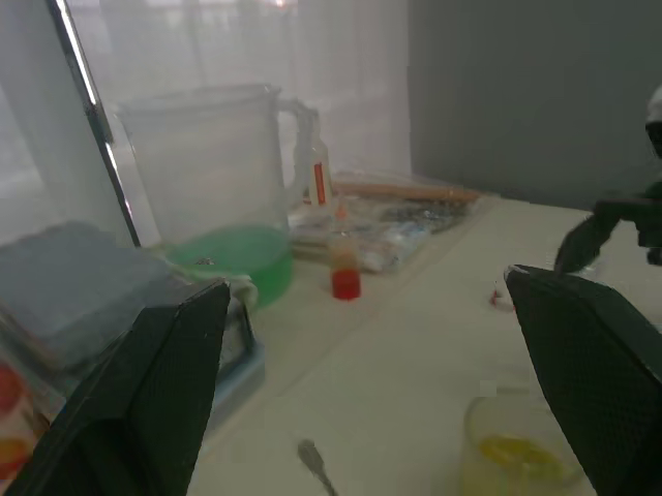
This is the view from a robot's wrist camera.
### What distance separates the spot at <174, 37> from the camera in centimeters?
71.1 centimetres

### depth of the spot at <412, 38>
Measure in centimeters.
89.7 centimetres

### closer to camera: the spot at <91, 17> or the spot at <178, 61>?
the spot at <91, 17>

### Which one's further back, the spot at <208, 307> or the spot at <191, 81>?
the spot at <191, 81>

